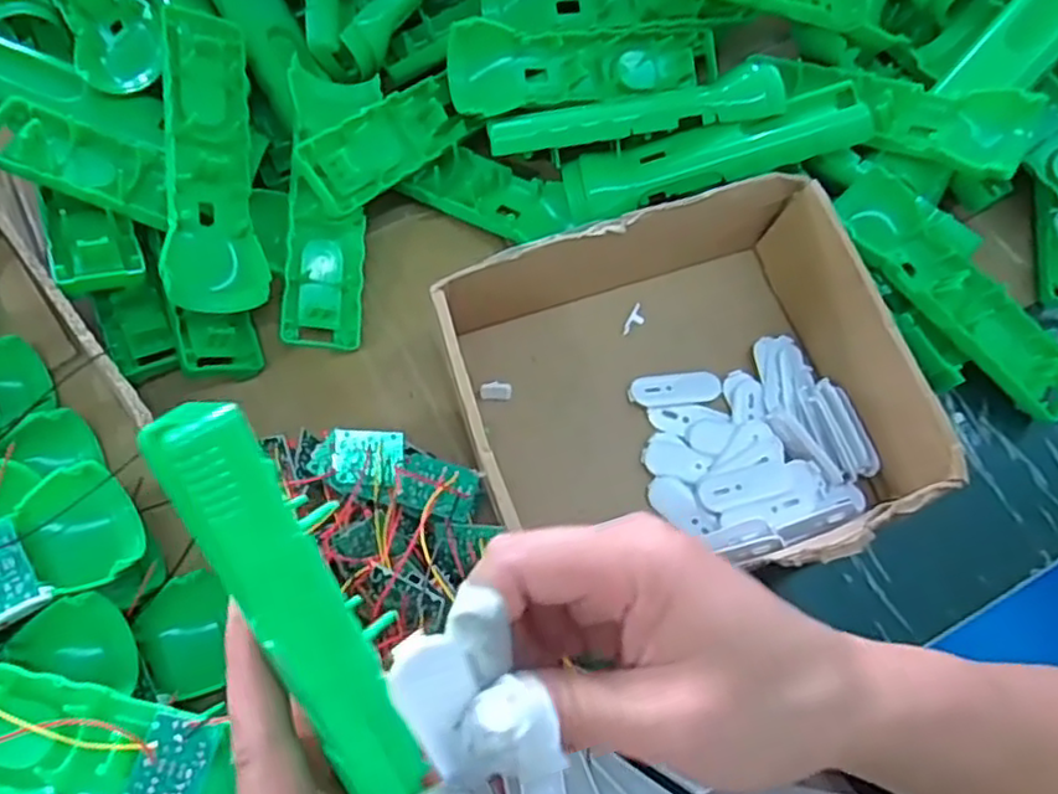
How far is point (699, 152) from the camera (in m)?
0.418
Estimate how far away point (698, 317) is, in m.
0.356
